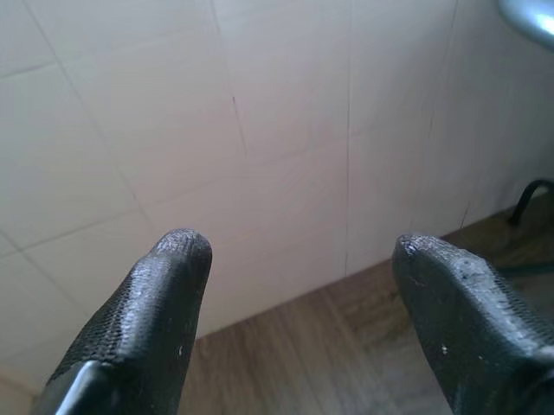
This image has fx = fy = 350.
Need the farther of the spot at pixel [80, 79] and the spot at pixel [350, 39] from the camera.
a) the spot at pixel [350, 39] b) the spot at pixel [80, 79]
a

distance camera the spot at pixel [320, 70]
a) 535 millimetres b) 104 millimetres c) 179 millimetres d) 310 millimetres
a

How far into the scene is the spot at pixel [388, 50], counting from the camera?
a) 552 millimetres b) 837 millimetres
a

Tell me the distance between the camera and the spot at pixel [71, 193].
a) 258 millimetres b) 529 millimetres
b

